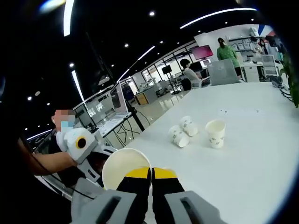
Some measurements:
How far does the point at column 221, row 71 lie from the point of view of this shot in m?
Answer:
about 1.03 meters
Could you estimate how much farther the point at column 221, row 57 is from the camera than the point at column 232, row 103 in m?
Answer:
about 0.96 meters
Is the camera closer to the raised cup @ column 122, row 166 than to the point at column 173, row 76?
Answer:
yes
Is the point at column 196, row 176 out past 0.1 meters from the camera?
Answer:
yes
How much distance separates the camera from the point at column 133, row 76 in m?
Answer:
about 5.48 meters
